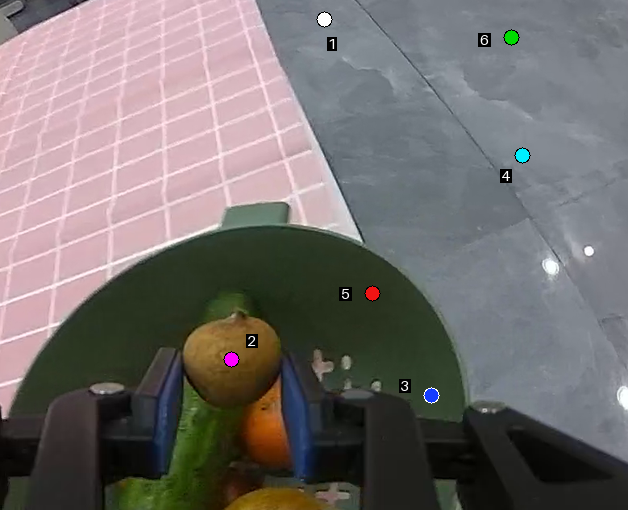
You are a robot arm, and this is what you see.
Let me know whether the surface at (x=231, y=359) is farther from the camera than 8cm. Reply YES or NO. YES.
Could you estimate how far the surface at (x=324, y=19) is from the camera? 140.1cm.
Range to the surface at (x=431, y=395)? 23.3cm.
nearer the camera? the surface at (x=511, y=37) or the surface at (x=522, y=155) The surface at (x=522, y=155).
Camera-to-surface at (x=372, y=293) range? 25.2cm.
